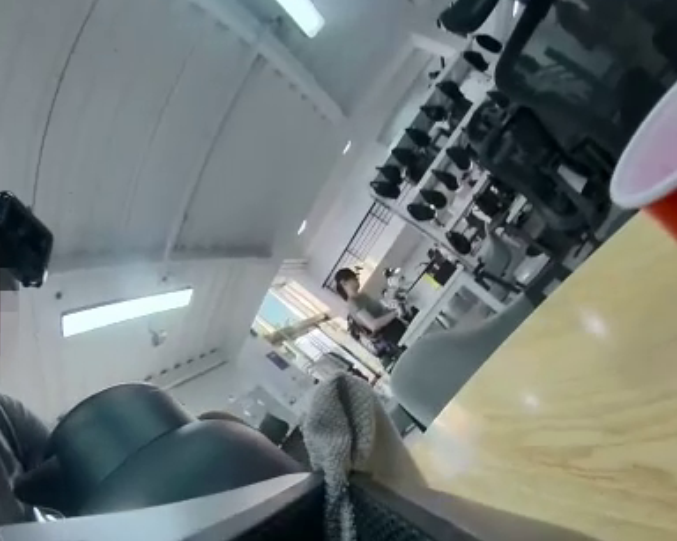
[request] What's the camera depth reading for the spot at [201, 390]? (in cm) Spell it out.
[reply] Three hundred twenty-six centimetres
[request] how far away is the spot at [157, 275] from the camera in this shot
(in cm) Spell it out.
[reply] Two hundred thirty-nine centimetres
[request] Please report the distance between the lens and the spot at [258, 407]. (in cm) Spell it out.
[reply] Three hundred nine centimetres
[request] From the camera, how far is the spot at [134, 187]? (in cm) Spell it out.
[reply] One hundred eighty centimetres
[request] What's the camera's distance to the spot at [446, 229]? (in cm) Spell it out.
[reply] Two hundred thirty-eight centimetres
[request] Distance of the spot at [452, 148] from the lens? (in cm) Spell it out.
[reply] Two hundred thirty-five centimetres
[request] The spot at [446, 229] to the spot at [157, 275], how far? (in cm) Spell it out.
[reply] Two hundred seventy-eight centimetres
